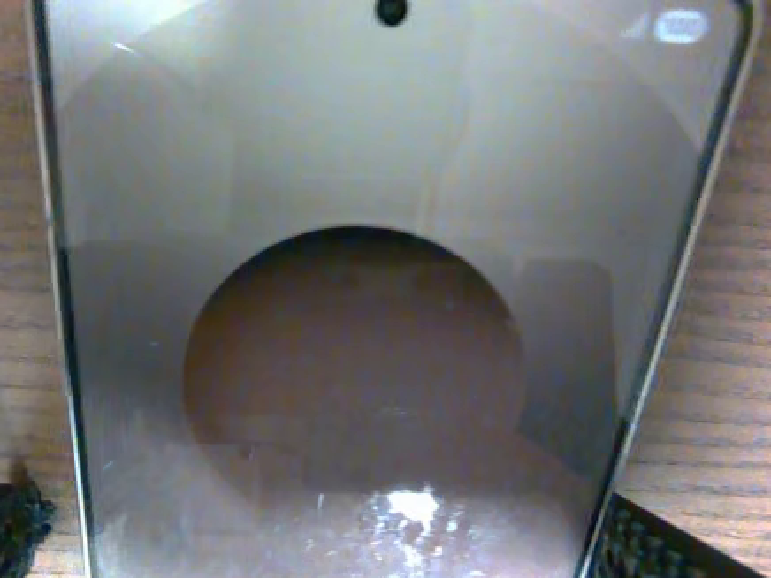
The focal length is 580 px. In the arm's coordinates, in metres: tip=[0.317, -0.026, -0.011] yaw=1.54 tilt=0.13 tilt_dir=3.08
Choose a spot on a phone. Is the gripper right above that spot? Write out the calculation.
Phone: at (377, 188)
Going straight down, the gripper lands at: (299, 516)
Error right in the picture ≈ 0.010 m
Error up in the picture ≈ 0.055 m
Picture right, in the arm's axes = (cos(yaw), sin(yaw)) = (cos(1.54), sin(1.54)) = (0.031, 1.000)
Picture up, in the arm's axes = (-sin(yaw), cos(yaw)) = (-1.000, 0.031)
Move = error right · picture right + error up · picture up = 0.010 · (0.031, 1.000) + 0.055 · (-1.000, 0.031) = (-0.055, 0.012) m
New position = tip + move = (0.317, -0.026) + (-0.055, 0.012) = (0.262, -0.014) m
Length of the move = √((-0.055)² + 0.012²) = 0.056 m
Lined up (within 0.02 m)? 0.056 ≥ 0.02, so no
